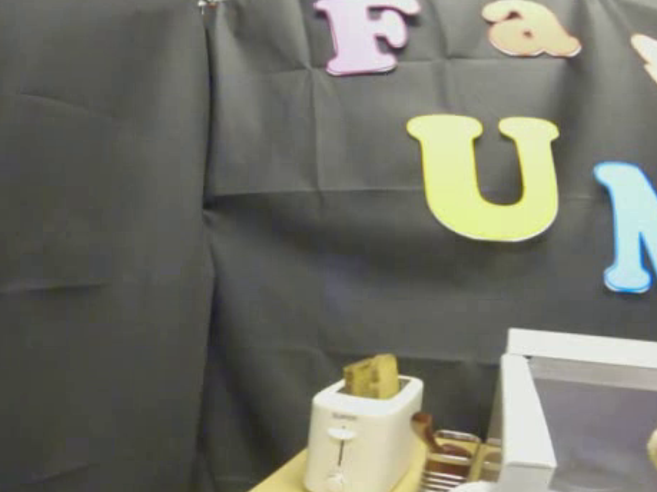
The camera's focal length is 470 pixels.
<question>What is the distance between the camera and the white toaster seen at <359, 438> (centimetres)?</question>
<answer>59.0 centimetres</answer>
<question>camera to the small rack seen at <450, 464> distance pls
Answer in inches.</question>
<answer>23.0 inches</answer>
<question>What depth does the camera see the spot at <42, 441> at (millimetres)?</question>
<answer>575 millimetres</answer>
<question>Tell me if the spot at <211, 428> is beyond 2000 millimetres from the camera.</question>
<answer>no</answer>
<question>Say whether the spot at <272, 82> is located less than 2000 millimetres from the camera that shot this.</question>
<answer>yes</answer>
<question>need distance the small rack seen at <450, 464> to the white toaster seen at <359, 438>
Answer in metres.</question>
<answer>0.149 metres</answer>
